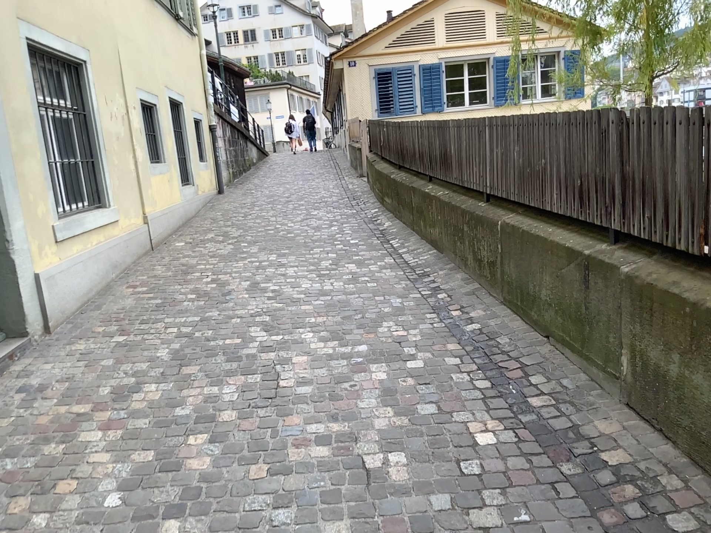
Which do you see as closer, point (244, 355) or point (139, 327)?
point (244, 355)

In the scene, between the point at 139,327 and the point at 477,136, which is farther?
the point at 477,136

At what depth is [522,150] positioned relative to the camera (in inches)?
153

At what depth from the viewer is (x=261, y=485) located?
2.36 m

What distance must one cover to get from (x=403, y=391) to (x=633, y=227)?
1380 mm

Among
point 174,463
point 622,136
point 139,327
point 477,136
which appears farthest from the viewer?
point 477,136

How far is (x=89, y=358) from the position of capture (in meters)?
3.71

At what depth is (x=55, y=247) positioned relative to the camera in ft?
15.1

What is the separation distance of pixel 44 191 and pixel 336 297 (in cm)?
242

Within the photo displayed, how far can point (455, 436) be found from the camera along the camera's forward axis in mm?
2656

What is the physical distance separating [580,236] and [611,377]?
76cm

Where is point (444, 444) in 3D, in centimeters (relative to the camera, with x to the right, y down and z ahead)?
(42, 78, 260)

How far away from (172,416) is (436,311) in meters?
2.05

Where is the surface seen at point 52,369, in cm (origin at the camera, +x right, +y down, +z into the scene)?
(-181, 62, 360)

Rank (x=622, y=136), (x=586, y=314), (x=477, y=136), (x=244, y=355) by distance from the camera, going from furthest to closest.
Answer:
(x=477, y=136)
(x=244, y=355)
(x=586, y=314)
(x=622, y=136)

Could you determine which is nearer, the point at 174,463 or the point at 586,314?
the point at 174,463

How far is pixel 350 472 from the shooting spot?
7.97 ft

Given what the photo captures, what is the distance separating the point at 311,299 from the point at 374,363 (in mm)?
1349

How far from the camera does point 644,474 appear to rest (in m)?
2.29

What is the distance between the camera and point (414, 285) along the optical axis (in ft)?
16.0

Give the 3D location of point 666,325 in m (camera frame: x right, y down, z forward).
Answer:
(1.28, 0.23, 2.38)

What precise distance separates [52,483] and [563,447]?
6.99 ft

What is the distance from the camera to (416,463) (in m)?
2.47
